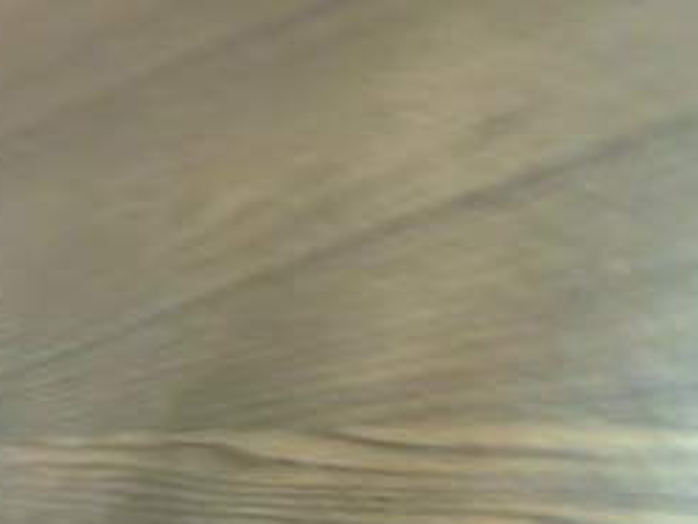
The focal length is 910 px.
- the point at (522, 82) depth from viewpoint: 14.1 inches
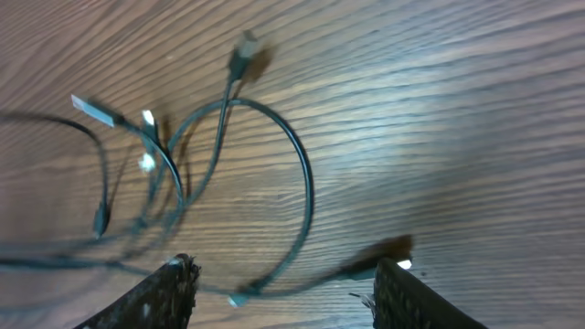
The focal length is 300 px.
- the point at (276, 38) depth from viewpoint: 8.2 inches
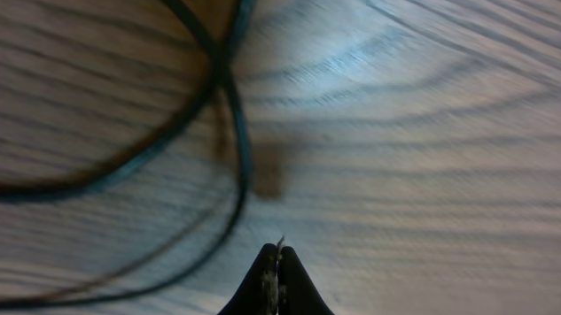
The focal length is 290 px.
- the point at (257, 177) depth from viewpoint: 4.2 inches
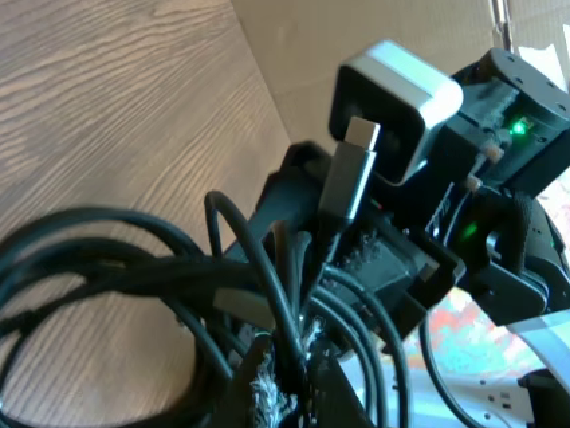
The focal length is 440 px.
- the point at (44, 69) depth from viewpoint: 16.3 inches
